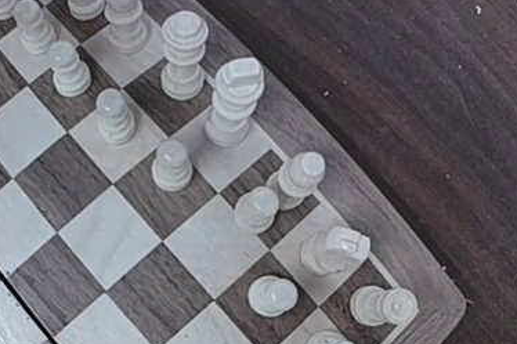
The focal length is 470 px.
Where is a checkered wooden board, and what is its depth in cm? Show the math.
Pixel: (136, 274)
Opposite edges: (31, 307), (213, 146)
Apparent span = sqrt((213 - 31)^2 + (307 - 146)^2) = 243 px
True span ≈ 9.8 cm
Depth = focal length * true span / apparent span = 470 * 9.8 / 243 = 19.0 cm
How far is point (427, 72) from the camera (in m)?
0.231
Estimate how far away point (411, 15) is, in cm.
23.5
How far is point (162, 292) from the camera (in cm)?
18.1
